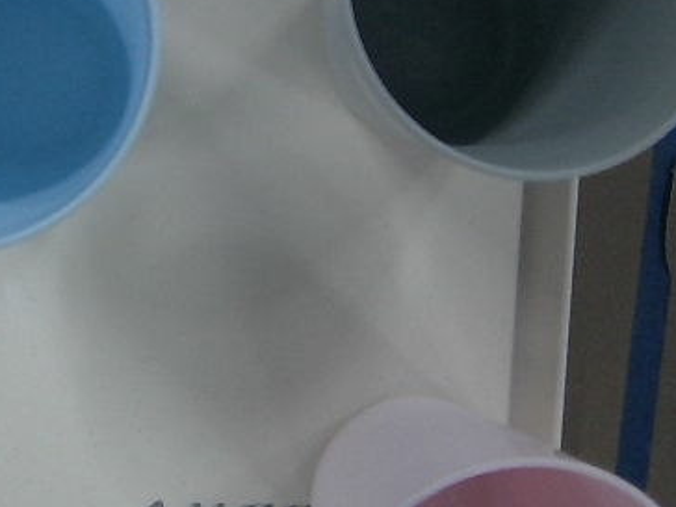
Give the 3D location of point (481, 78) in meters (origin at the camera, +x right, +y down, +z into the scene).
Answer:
(0.040, -0.049, 0.242)

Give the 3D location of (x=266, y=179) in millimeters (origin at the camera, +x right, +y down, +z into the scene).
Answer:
(-20, -21, 238)

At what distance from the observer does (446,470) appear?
17.2cm

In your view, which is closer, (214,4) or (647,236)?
(214,4)

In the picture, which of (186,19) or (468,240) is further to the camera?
(468,240)

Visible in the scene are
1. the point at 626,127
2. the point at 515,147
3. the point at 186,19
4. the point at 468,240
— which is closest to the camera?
the point at 626,127

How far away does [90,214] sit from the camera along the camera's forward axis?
23.0 cm

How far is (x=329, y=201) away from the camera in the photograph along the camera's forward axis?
0.241m

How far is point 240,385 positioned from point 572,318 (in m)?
0.098

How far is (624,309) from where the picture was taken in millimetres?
262

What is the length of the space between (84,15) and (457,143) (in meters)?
0.103

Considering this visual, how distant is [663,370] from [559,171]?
4.99 inches

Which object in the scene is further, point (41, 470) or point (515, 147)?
point (41, 470)

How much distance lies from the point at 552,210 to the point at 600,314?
3.7 centimetres

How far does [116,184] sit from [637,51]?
0.133 metres

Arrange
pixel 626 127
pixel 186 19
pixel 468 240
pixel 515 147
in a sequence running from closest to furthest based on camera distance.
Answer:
pixel 626 127, pixel 515 147, pixel 186 19, pixel 468 240

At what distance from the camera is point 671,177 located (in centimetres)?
26.1

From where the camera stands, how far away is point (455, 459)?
0.179 metres

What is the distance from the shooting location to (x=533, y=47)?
0.760ft

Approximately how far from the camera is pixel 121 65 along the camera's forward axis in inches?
8.70

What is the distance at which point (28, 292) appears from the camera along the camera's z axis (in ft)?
0.752

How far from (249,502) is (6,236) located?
128mm

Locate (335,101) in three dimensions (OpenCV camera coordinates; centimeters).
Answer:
(-0.1, -4.2, 23.9)
